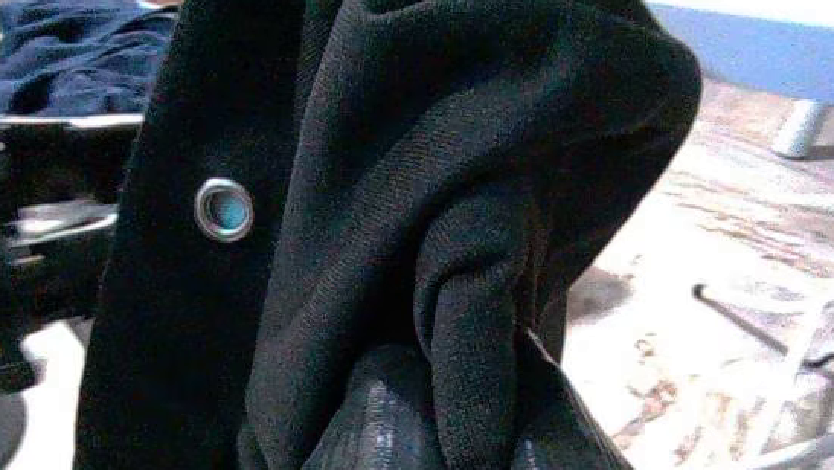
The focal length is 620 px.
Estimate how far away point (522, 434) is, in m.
0.063
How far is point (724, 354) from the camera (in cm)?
105.6
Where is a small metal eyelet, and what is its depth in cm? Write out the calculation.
Position in the image: (224, 206)
Opposite edges: (224, 179), (224, 241)
Size in the image = 241 − 179 = 62 px
Real size ≈ 1.2 cm
Depth = focal length × real size / size in the image = 620 × 1.2 / 62 = 12.0 cm
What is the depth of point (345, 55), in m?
0.079
